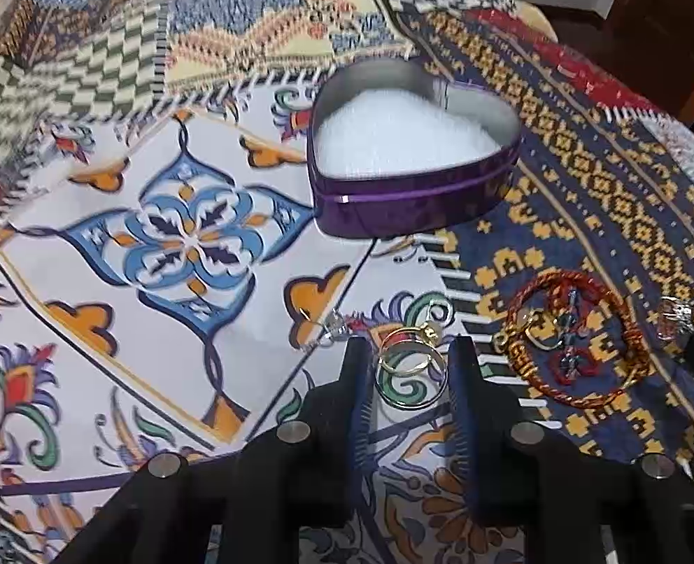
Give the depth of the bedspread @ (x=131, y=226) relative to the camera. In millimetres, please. Approximately 177 millimetres.
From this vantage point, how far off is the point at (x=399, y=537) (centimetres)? Roughly 11.3 centimetres.
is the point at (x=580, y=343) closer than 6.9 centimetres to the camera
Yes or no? no
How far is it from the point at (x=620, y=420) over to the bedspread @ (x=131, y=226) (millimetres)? Just about 218 millimetres.
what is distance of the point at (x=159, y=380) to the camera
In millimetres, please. Its depth is about 125 millimetres.
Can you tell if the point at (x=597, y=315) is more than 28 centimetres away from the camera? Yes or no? no
